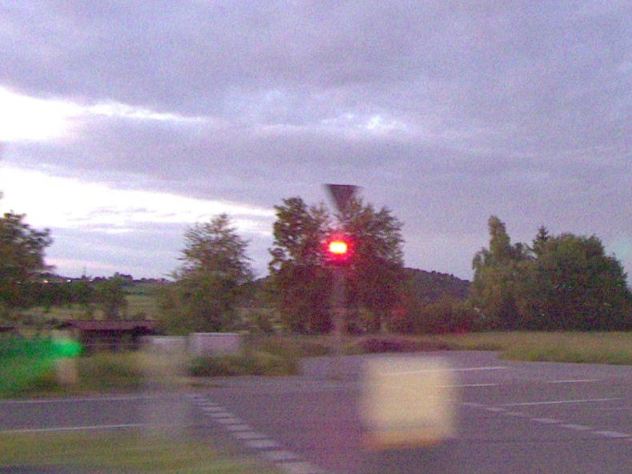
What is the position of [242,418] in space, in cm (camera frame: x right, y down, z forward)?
(-97, 235, 1059)

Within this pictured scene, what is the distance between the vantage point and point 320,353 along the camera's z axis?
1220 inches

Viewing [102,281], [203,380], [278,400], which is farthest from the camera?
[102,281]

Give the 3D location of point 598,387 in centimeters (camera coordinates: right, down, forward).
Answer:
(574, 294, 1534)

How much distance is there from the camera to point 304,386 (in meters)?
15.6

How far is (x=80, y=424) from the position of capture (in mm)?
9821

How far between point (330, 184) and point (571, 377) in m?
7.21

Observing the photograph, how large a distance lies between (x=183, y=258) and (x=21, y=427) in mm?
63283

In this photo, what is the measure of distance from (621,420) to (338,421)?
3841 millimetres

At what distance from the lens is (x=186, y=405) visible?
12230mm

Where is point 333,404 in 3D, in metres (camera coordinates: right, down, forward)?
(0.30, 2.52, 12.19)

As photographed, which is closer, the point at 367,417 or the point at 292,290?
the point at 367,417

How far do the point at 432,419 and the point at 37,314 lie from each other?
6292 centimetres

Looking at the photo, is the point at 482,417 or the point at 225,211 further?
the point at 225,211

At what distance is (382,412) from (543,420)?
234 cm

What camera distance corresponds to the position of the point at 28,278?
207ft

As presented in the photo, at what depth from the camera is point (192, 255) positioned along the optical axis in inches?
2839

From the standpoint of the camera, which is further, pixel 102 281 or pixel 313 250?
pixel 313 250

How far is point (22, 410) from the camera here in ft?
37.7

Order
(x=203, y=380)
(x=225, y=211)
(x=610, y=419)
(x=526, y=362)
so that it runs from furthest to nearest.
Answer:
1. (x=225, y=211)
2. (x=526, y=362)
3. (x=203, y=380)
4. (x=610, y=419)

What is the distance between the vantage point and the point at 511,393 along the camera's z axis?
14.1 metres

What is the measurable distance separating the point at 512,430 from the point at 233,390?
688 cm

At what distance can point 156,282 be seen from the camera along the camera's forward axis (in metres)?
74.1
